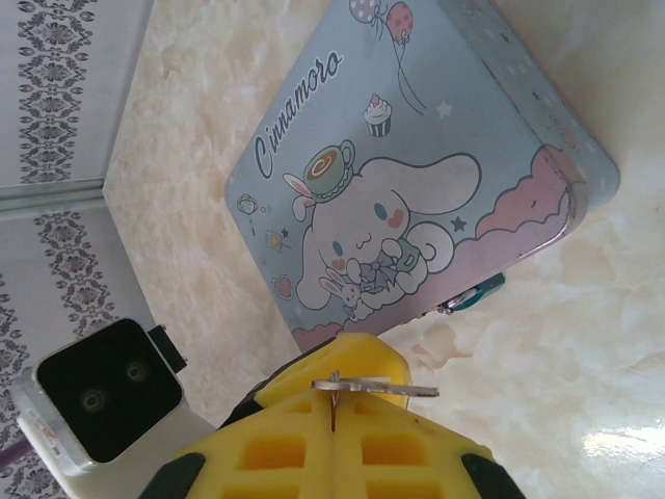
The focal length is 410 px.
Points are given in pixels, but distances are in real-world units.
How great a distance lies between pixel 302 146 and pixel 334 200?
32 mm

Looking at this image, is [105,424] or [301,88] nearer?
[105,424]

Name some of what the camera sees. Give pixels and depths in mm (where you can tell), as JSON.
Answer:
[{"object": "padlock", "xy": [473, 294]}, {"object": "marble-look table", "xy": [540, 395], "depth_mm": 224}, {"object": "key", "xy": [374, 387]}, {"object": "Cinnamoroll tin", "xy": [416, 187], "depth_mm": 162}]

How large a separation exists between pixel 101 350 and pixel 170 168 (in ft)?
1.259

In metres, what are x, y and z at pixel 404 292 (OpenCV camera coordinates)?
(0.031, 0.017, 0.179)

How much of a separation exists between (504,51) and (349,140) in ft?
0.230

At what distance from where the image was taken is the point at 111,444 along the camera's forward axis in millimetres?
136

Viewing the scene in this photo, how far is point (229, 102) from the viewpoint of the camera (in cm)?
37.0

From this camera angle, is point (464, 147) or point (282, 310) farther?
point (282, 310)

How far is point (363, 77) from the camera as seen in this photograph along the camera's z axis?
166 mm

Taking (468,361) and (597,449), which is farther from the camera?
(468,361)

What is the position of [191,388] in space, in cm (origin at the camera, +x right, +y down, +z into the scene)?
(-21.5, 20.5, 62.2)

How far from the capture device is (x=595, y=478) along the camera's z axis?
0.697 feet

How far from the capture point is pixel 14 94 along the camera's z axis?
506 millimetres

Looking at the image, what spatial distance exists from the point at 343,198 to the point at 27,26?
469mm

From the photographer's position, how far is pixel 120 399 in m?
0.145

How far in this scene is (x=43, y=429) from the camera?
0.438 ft

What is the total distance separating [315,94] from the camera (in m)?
0.187
